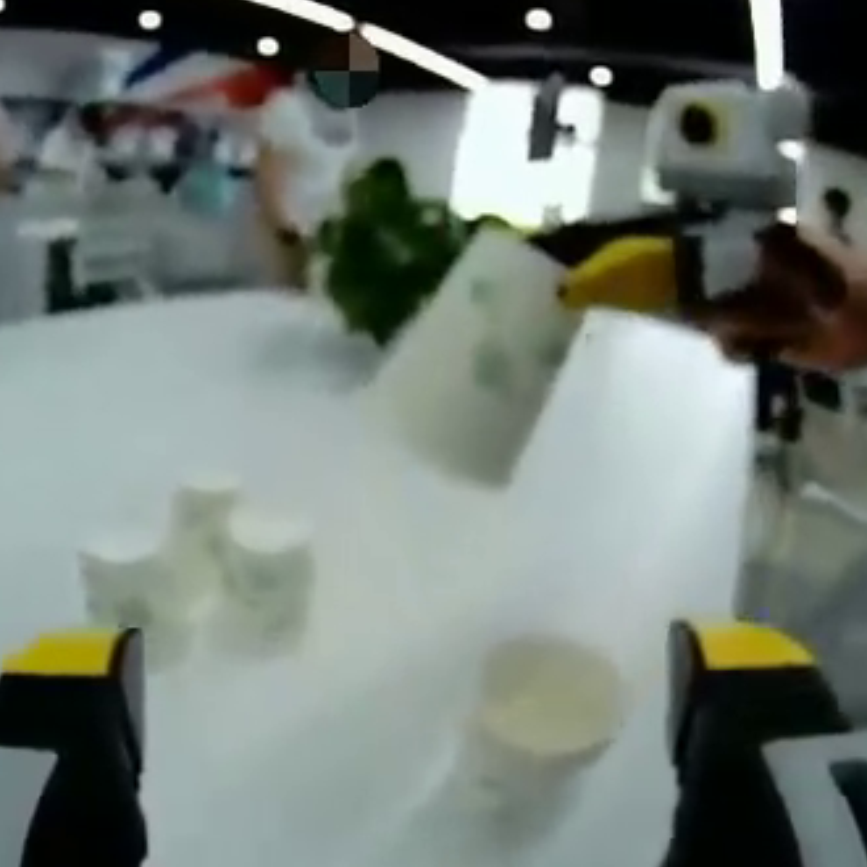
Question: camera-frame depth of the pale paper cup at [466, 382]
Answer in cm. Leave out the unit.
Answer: 19

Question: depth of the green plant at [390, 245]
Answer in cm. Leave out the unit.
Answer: 75

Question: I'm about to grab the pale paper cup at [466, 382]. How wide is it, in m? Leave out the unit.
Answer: 0.06

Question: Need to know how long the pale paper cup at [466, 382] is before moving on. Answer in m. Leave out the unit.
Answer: 0.08

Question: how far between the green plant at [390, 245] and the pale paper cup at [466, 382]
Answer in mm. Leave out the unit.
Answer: 594

